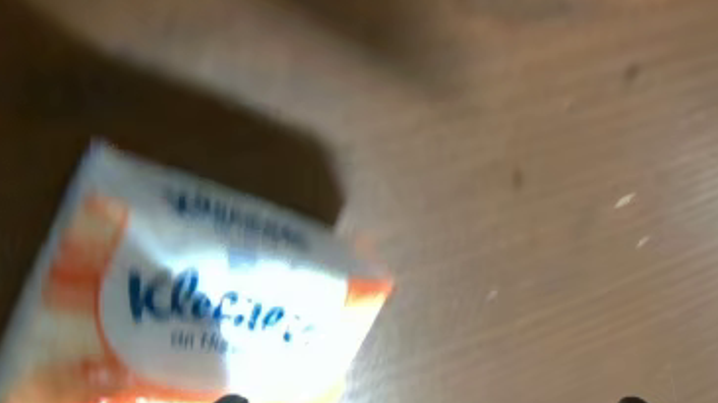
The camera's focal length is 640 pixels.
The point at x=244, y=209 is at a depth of 12 cm.
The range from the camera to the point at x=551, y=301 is 17 cm.
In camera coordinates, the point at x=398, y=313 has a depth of 15 cm.
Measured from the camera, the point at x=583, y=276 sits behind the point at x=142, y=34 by 6 cm.
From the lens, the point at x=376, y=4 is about 12 cm away.
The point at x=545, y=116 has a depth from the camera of 15 cm.
